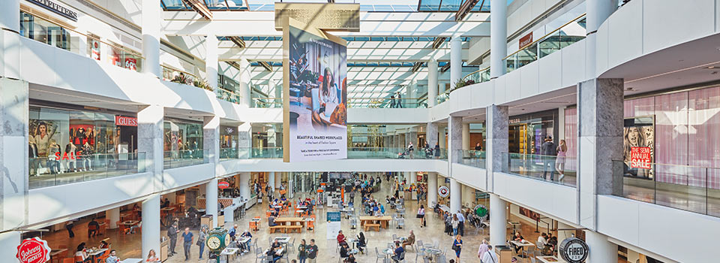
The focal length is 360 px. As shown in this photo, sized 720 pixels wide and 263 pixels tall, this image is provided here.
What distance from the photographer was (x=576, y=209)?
8.25 m

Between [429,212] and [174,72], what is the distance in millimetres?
16338

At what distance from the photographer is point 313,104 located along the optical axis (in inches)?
275

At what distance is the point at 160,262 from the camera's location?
1318 centimetres

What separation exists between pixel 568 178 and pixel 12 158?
515 inches

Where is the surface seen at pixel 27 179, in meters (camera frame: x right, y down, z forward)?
(-7.90, 1.13, 8.49)

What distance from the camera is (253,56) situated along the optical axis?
2420cm

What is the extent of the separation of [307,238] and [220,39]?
47.8 feet

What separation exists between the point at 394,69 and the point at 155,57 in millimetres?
20098

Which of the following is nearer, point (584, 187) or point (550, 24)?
point (584, 187)

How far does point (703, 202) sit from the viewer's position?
5.48 m

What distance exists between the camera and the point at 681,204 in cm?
584

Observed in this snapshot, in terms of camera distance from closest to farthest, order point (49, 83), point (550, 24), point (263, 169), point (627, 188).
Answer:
1. point (627, 188)
2. point (49, 83)
3. point (550, 24)
4. point (263, 169)

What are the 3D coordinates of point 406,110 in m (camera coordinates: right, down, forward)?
(3.21, -1.44, 24.91)

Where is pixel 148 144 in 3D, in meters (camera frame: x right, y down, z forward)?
(-8.13, 0.51, 13.78)

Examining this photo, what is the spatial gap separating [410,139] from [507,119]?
69.4 ft

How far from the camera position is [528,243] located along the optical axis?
13609 mm

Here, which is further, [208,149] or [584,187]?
[208,149]

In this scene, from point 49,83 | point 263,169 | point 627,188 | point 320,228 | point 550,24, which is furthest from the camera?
point 263,169

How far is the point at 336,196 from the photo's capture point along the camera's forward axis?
25.4 m

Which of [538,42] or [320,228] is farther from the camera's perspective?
[320,228]

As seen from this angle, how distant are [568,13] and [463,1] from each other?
7553 millimetres

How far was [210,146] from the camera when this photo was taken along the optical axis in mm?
19219
